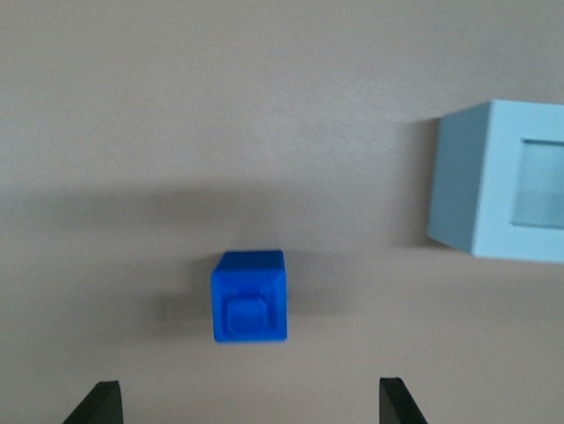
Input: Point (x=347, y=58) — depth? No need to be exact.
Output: 32 cm
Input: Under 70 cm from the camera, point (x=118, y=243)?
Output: yes
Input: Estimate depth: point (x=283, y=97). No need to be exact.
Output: 32 cm
